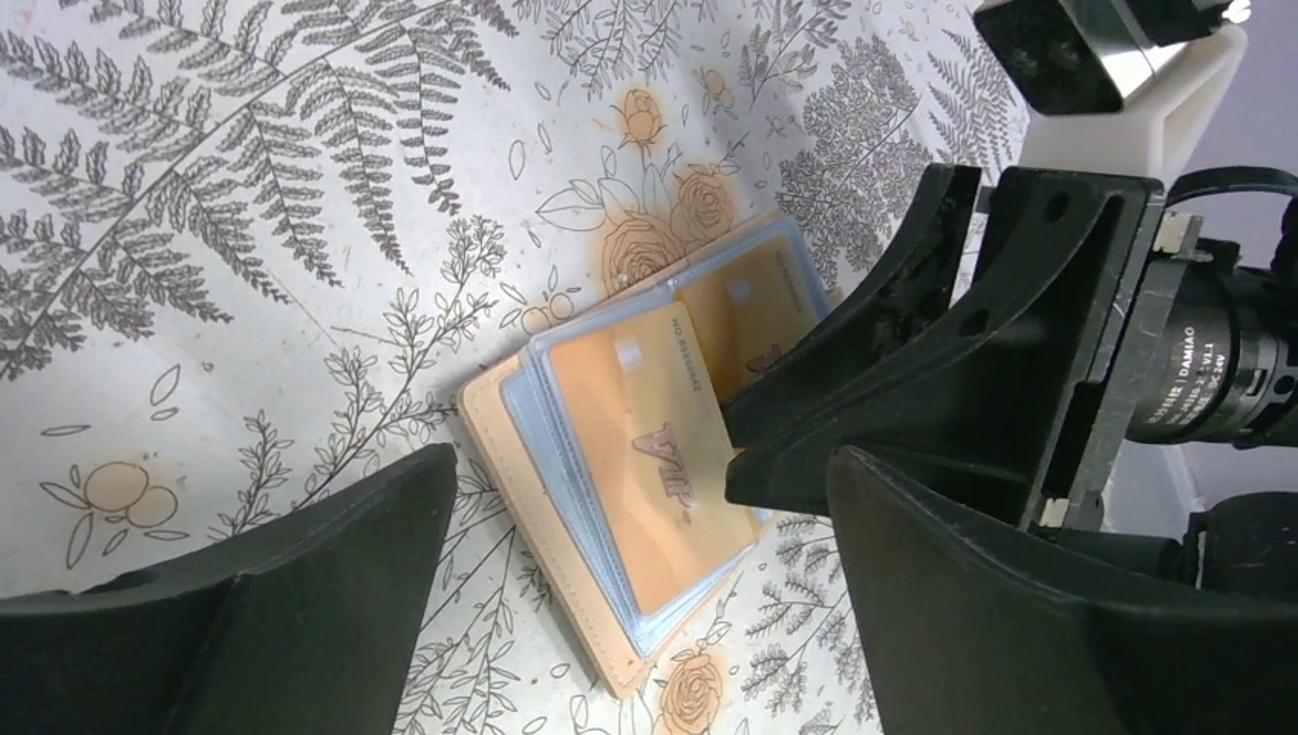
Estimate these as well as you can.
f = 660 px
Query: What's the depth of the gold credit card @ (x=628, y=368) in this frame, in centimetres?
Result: 19.9 cm
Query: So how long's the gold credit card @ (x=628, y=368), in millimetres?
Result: 86 mm
